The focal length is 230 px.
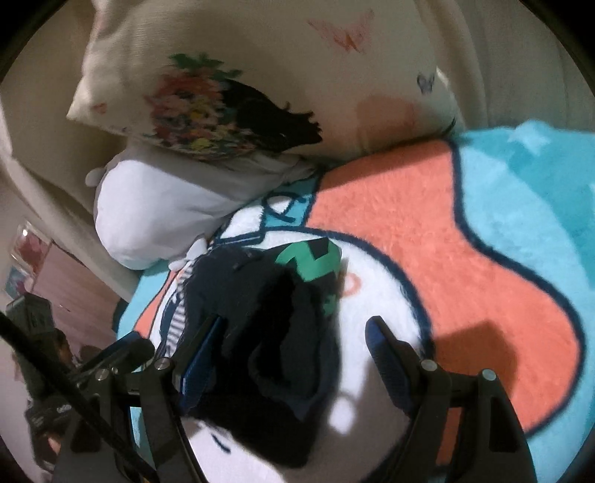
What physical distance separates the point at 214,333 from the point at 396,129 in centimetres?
20.8

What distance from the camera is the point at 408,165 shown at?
0.167m

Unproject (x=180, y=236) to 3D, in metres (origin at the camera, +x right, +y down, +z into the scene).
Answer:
(-0.156, -0.027, 0.286)

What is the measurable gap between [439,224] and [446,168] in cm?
5.6

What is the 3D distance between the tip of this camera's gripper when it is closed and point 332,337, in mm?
28

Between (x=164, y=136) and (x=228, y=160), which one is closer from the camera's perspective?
(x=164, y=136)

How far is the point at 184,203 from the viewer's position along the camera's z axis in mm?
256

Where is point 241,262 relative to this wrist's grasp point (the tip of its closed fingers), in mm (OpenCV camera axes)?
(-33, -33, 8)

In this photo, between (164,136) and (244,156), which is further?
(244,156)

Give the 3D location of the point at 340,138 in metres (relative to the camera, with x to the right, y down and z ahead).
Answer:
(0.042, -0.106, 0.184)

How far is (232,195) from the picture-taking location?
266mm

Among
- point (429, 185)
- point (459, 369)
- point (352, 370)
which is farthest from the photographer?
point (429, 185)

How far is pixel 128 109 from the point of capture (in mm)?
138

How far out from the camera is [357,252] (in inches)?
6.19

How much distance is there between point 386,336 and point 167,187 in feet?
0.911

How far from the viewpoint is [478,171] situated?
0.124m

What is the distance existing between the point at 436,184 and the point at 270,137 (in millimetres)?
144

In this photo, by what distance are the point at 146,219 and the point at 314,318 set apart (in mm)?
263

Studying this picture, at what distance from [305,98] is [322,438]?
226 millimetres

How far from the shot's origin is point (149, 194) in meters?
0.242

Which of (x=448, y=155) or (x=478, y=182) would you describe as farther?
(x=448, y=155)

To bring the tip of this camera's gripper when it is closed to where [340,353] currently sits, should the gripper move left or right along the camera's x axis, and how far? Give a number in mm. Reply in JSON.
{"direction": "right", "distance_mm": 27}

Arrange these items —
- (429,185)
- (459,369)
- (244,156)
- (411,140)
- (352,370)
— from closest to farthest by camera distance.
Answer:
1. (459,369)
2. (352,370)
3. (429,185)
4. (411,140)
5. (244,156)

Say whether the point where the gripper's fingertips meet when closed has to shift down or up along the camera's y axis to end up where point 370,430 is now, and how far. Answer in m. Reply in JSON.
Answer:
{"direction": "down", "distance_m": 0.058}

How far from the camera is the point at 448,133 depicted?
0.525 ft

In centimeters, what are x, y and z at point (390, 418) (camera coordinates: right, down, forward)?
(5.1, 8.6, 9.1)

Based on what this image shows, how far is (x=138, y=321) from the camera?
12.85 inches
